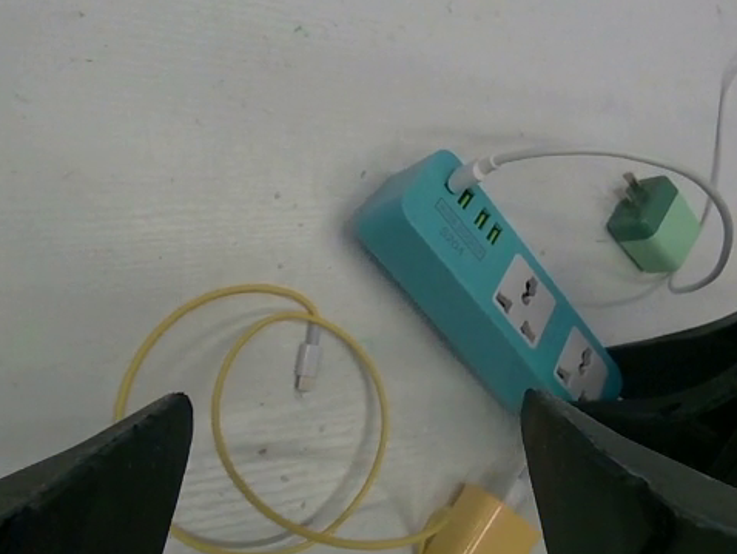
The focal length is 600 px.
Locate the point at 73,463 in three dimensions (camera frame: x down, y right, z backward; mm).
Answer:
(31, -48, -99)

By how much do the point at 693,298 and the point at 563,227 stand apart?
12.2 cm

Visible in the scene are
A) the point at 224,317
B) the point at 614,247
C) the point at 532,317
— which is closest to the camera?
the point at 224,317

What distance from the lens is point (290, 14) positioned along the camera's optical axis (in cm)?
27.5

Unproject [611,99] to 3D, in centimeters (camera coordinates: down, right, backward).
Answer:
(-10.8, 14.8, -36.4)

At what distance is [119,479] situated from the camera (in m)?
0.107

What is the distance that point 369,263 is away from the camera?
0.286 meters

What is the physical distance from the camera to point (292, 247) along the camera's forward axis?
10.60 inches

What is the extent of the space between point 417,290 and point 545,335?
65mm

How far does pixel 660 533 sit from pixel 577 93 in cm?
32.3

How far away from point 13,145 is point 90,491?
0.570 ft

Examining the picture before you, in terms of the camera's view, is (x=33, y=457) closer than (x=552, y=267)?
Yes

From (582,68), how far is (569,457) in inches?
11.97

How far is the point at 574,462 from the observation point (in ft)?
0.349

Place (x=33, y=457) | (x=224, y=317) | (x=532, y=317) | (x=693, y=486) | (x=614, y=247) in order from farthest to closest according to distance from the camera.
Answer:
1. (x=614, y=247)
2. (x=532, y=317)
3. (x=224, y=317)
4. (x=33, y=457)
5. (x=693, y=486)

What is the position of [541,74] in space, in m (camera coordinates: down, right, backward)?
(-0.114, 0.098, -0.340)

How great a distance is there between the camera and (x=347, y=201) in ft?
0.927

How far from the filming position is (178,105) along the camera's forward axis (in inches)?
9.89

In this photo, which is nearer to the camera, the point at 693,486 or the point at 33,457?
the point at 693,486

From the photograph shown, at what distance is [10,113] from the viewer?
225mm

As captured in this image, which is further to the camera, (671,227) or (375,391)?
(671,227)

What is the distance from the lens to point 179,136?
25.1 cm

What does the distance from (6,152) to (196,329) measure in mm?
94
